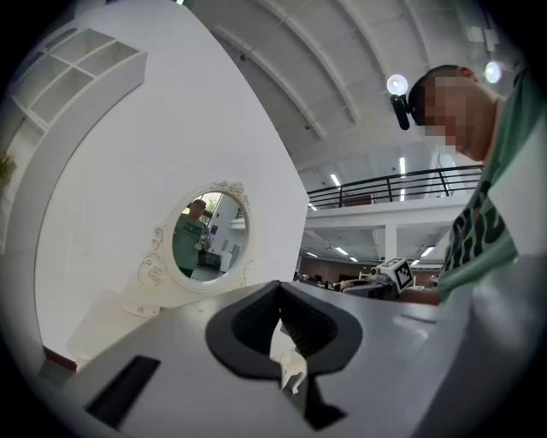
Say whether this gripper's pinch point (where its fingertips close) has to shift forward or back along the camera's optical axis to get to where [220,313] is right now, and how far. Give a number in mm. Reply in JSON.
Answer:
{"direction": "back", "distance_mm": 51}

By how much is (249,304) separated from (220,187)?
30.95 inches

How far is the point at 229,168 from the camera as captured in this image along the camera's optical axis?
80.6cm

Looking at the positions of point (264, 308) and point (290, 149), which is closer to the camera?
point (264, 308)

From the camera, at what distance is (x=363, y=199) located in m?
2.940

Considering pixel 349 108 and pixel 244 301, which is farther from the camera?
pixel 349 108

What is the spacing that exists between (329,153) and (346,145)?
0.712 m

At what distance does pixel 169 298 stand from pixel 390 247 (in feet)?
10.408

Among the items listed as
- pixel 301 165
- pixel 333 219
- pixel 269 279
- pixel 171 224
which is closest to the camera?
pixel 171 224

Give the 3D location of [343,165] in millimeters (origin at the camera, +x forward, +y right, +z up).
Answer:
(4705, 2779, 2163)

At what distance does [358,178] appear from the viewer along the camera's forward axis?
4976mm

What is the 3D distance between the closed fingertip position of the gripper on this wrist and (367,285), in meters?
0.293

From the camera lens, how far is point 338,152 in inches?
163.32

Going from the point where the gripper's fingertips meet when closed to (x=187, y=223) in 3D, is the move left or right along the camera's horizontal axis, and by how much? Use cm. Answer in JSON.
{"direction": "left", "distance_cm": 49.8}

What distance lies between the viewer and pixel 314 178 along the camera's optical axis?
18.649 feet

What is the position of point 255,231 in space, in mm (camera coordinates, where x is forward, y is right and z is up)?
(926, -145, -95)

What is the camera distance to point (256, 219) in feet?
3.098

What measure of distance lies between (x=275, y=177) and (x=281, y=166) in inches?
7.05

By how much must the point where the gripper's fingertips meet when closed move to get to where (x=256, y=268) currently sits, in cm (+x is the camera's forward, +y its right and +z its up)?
(80.8, -14.4, -31.8)

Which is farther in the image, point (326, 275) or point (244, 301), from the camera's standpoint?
point (326, 275)

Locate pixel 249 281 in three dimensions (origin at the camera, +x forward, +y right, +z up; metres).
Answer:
(0.864, -0.180, -0.451)

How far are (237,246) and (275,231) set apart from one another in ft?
1.184

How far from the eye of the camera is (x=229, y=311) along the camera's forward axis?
62mm

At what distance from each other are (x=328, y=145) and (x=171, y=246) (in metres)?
5.564

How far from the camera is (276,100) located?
11.668 feet

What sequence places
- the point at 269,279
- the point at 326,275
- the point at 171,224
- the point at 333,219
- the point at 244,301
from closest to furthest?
the point at 244,301, the point at 171,224, the point at 269,279, the point at 333,219, the point at 326,275

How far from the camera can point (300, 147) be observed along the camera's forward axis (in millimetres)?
5043
